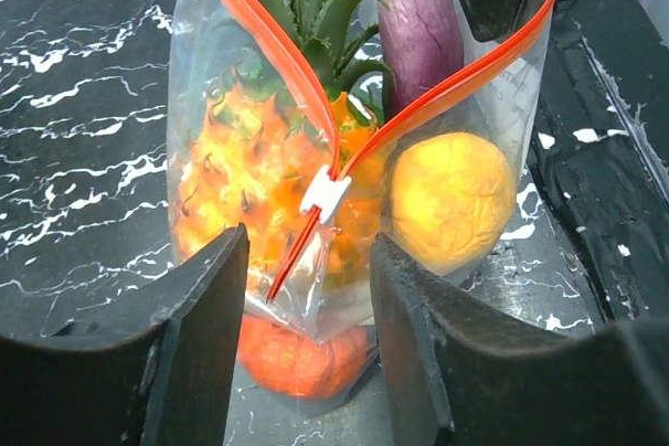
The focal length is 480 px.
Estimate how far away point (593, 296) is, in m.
0.314
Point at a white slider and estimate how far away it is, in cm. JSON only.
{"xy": [327, 191], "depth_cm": 13.6}
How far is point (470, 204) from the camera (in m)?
0.189
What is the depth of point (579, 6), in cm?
40.1
